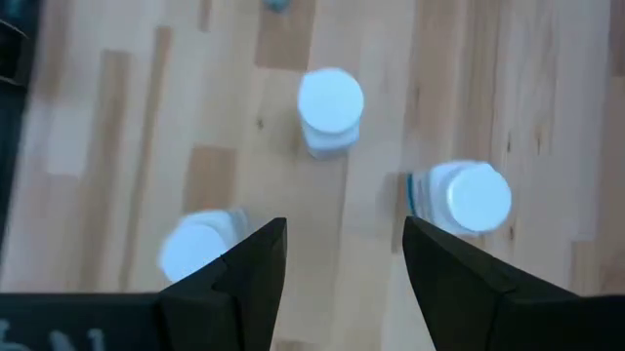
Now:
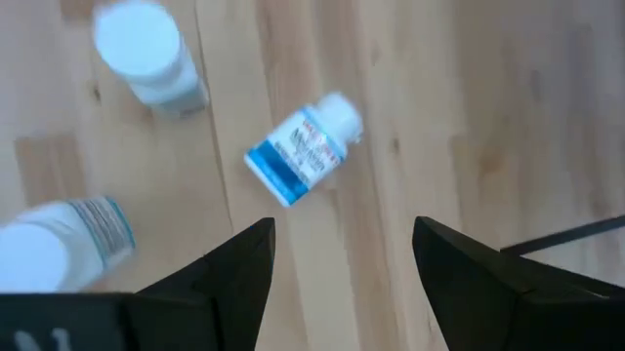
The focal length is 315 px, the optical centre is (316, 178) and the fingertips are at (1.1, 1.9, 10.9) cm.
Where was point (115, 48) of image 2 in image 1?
[312, 104]
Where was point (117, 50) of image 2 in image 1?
[313, 106]
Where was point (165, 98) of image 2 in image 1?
[326, 147]
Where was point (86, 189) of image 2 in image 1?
[230, 197]
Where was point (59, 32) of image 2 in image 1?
[250, 73]
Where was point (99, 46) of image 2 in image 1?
[300, 99]
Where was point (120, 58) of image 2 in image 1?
[313, 113]
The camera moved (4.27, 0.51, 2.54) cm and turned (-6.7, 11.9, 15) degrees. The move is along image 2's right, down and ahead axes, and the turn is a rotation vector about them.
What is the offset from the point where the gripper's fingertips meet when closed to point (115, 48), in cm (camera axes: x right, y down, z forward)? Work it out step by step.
Match in image 1: (312, 104)
Lens distortion: small
Without the rotation = (312, 104) rotated by (6.7, -11.9, -15) degrees = (219, 74)
Parallax in x = 219 - 115 = 104 px
Pixels from centre = 219 - 316 = -97 px
Depth = (focal length * move right - pixels from centre * move ahead) / parallax = (315 * 4.27 - (-97) * 2.54) / 104 = (1345.05 - (-246.38)) / 104 = 1591.43 / 104 = 15.3 cm
Right of the camera ~ -9.9 cm
Down from the camera ~ -6.5 cm
Offset = (right, down, depth) - fingertips = (-9.9, -6.5, 15.3) - (1.1, 1.9, 10.9) = (-11.0, -8.4, 4.4) cm
Would closing now pinch that exact spot? no
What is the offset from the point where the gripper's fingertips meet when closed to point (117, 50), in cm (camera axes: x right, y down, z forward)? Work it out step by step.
Match in image 1: (313, 106)
Lens distortion: small
Without the rotation = (313, 106) rotated by (6.7, -11.9, -15) degrees = (221, 76)
Parallax in x = 221 - 117 = 104 px
Pixels from centre = 221 - 316 = -95 px
Depth = (focal length * move right - pixels from centre * move ahead) / parallax = (315 * 4.27 - (-95) * 2.54) / 104 = (1345.05 - (-241.3)) / 104 = 1586.35 / 104 = 15.3 cm
Right of the camera ~ -9.8 cm
Down from the camera ~ -6.3 cm
Offset = (right, down, depth) - fingertips = (-9.8, -6.3, 15.3) - (1.1, 1.9, 10.9) = (-10.9, -8.2, 4.4) cm
Would closing now pinch that exact spot? no
